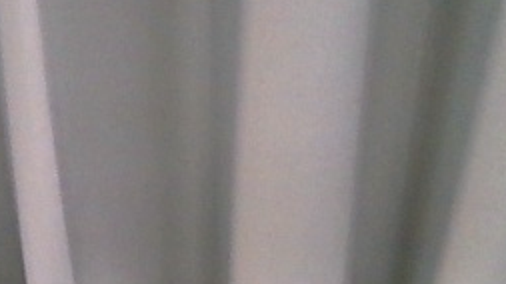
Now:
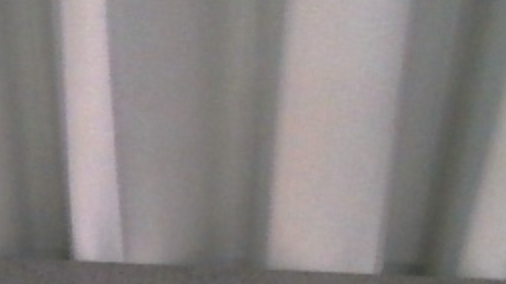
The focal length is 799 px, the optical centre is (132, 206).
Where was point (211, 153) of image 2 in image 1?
[166, 218]
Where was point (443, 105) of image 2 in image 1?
[404, 165]
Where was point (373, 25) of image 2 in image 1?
[326, 94]
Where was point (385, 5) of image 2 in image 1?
[338, 74]
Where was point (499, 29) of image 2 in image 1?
[458, 91]
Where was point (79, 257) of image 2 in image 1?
out of view
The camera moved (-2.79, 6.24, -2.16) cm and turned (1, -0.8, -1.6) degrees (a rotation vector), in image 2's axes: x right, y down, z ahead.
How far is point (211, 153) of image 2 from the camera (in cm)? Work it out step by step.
In image 1: (166, 218)
Lens distortion: small
Corrected for the turn = (166, 218) rotated by (-1, 0.8, 1.6) degrees = (177, 233)
Shift in y = 233 - 153 = 80 px
Pixels from centre = 233 - 206 = 27 px
Depth = (focal length * move down - pixels from centre * move ahead) / shift = (799 * 6.24 - 27 * (-2.16)) / 80 = (4985.76 - (-58.32)) / 80 = 5044.08 / 80 = 63.1 cm
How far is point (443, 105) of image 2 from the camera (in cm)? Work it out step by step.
In image 1: (404, 165)
Lens distortion: small
Corrected for the turn = (404, 165) rotated by (-1, 0.8, 1.6) degrees = (417, 187)
Shift in y = 187 - 105 = 82 px
Pixels from centre = 187 - 206 = -19 px
Depth = (focal length * move down - pixels from centre * move ahead) / shift = (799 * 6.24 - (-19) * (-2.16)) / 82 = (4985.76 - 41.04) / 82 = 4944.72 / 82 = 60.3 cm
